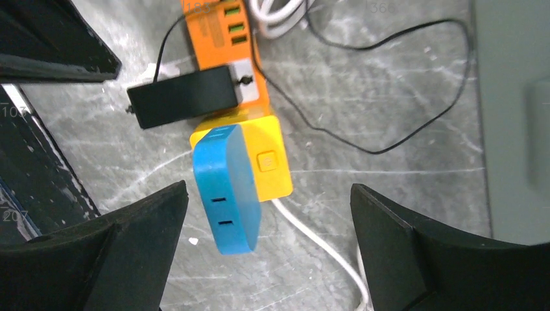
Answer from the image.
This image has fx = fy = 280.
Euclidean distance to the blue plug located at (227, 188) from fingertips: 0.025 m.
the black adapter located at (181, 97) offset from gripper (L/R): 0.061 m to the left.
